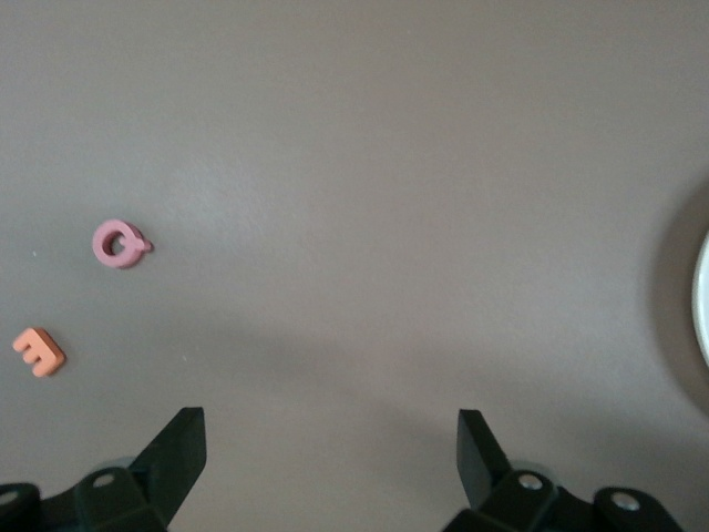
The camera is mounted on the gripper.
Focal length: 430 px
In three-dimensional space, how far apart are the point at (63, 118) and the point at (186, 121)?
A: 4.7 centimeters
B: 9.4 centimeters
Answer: B: 9.4 centimeters
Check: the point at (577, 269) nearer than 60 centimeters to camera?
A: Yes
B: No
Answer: A: Yes
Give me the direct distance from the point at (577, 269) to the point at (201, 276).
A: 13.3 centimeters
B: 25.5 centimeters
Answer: B: 25.5 centimeters
